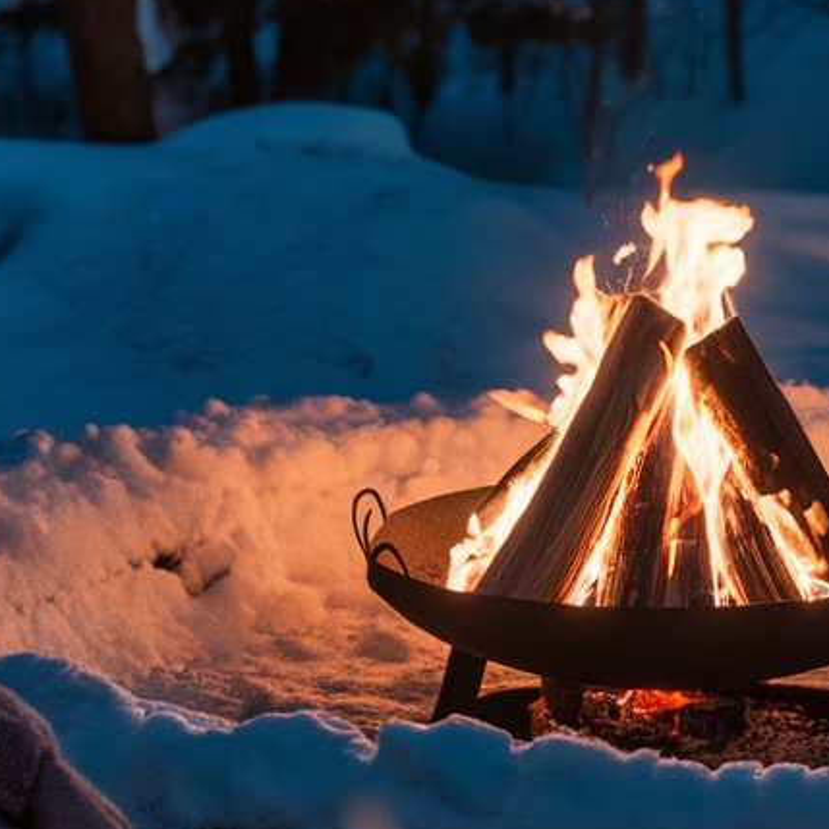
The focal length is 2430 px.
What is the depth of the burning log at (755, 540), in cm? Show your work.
Opposite edges: (730, 491), (785, 603)
Physical size ≈ 22.4 cm
Size in the image = √((785 − 730)² + (603 − 491)²) = 125 px
Distance from the camera = focal length × physical size ÷ size in the image = 2430 × 22.4 ÷ 125 = 435.5 cm
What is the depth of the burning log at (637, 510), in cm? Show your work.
Opposite edges: (662, 404), (638, 606)
Physical size ≈ 36.3 cm
Size in the image = √((662 − 638)² + (606 − 404)²) = 203 px
Distance from the camera = focal length × physical size ÷ size in the image = 2430 × 36.3 ÷ 203 = 434.5 cm
